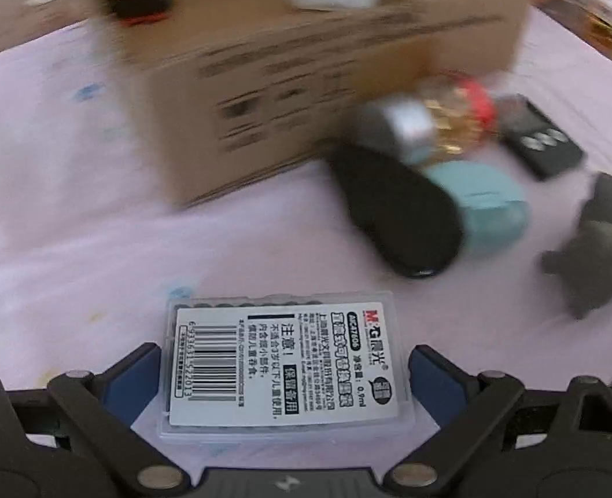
Where along the depth axis is the surface at (x=548, y=84), counting from the camera, in inches? A rough figure will do.
The surface at (x=548, y=84) sits about 11in away.
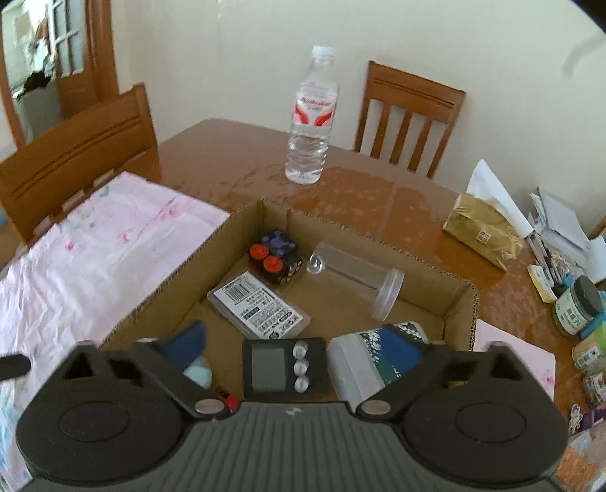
Where along the depth axis is the surface at (x=414, y=194), counting from the camera, in inches? A rough figure will do.
The surface at (x=414, y=194) sits about 18in away.
